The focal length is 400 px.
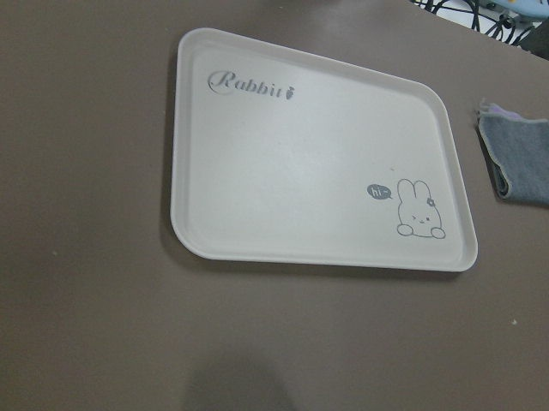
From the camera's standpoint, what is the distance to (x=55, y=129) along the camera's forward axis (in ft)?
1.002

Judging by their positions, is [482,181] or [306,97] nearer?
[306,97]

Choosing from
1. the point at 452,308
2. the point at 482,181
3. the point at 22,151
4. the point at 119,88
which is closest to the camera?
the point at 22,151

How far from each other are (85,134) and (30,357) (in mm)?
165

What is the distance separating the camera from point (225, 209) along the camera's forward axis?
333mm

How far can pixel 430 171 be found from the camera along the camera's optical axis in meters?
0.436

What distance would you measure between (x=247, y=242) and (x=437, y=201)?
221mm

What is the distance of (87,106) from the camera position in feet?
1.054

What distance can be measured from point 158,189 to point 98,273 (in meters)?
0.078

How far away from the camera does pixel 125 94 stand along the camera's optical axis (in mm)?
337

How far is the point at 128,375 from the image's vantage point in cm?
26.7

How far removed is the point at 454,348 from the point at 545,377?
115 mm

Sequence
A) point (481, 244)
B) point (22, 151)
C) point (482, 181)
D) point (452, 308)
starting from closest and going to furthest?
1. point (22, 151)
2. point (452, 308)
3. point (481, 244)
4. point (482, 181)

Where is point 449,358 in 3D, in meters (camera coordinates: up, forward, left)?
(-0.138, 0.363, -0.159)

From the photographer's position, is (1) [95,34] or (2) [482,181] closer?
(1) [95,34]

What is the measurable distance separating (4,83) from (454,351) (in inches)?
17.36

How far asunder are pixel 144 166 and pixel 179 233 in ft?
0.211

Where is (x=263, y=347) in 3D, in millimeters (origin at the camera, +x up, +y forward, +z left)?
(-107, 306, 9)

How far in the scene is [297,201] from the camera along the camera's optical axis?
0.361 metres

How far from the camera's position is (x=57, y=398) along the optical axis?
0.249 m

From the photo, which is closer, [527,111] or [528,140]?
[528,140]

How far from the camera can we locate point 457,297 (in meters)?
0.391

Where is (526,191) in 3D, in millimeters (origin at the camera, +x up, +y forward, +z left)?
(19, 468, -295)
